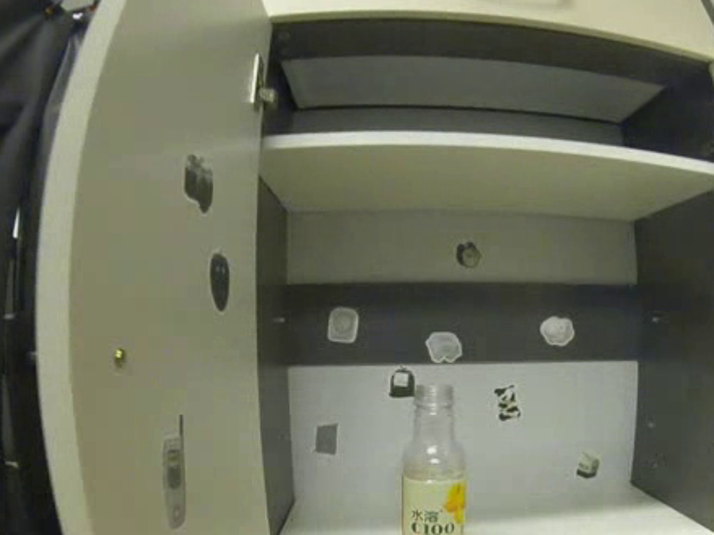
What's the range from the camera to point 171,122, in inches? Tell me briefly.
It's 9.4 in away.
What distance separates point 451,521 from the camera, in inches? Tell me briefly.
I'd say 15.6 in.
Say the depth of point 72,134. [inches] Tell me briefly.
Roughly 6.3 in from the viewpoint.
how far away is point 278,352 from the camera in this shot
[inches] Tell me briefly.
Close to 23.1 in.
